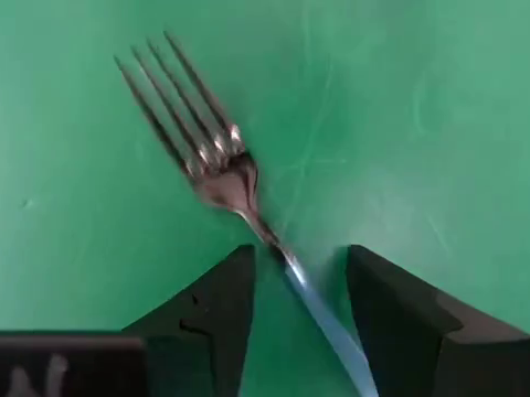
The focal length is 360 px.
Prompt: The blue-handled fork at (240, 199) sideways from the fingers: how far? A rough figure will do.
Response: The left/right displacement of the blue-handled fork at (240, 199) relative to the tool tip is 2 centimetres left.

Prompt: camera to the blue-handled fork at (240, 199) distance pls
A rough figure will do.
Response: From the viewpoint of this photo, the blue-handled fork at (240, 199) is 11 centimetres away.

